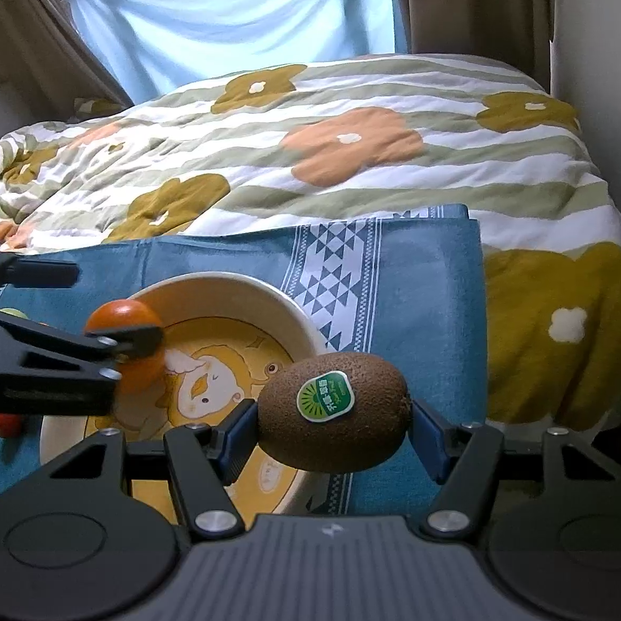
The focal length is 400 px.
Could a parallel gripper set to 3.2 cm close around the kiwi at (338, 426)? No.
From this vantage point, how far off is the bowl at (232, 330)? 26.0 cm.
